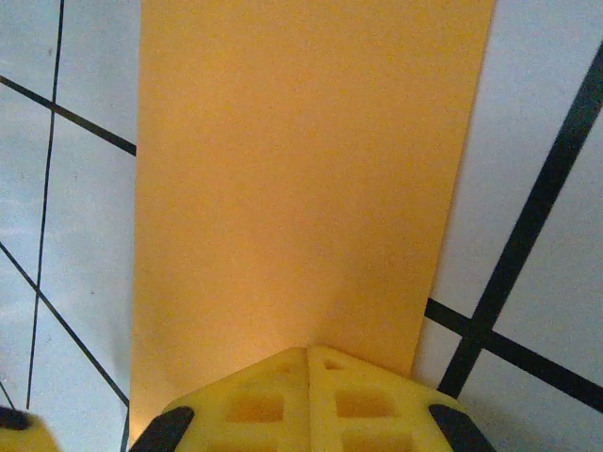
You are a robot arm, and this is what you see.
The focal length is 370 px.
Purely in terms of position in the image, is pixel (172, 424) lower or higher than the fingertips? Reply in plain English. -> In the image, pixel (172, 424) appears lower than the fingertips.
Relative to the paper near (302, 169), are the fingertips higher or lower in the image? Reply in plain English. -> In the image, the fingertips appear lower than the paper near (302, 169).
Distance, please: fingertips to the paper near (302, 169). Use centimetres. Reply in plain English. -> The straight-line distance between the gripper tips and the paper near (302, 169) is 4.9 centimetres.
